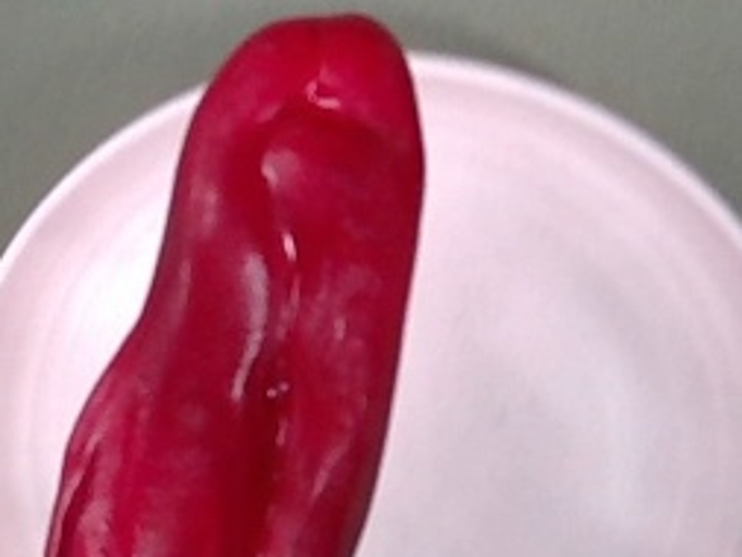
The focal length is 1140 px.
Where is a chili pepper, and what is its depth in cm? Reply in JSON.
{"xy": [221, 470], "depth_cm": 11.6}
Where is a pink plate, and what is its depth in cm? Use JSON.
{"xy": [596, 543], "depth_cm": 26.8}
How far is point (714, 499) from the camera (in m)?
0.259
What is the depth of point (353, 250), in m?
0.119
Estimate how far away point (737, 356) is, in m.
0.251
